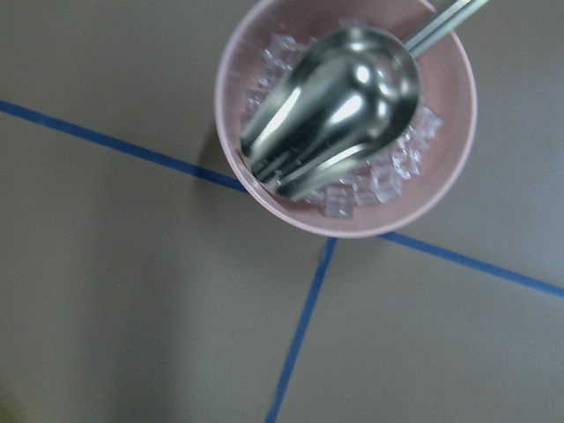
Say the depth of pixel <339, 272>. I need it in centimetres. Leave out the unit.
40.7
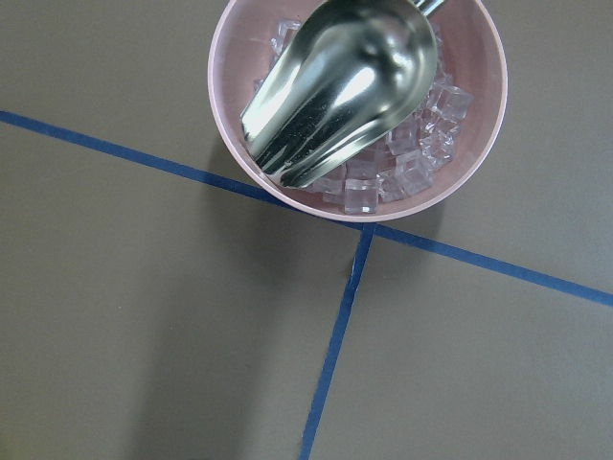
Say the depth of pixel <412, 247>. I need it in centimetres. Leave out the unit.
37.9
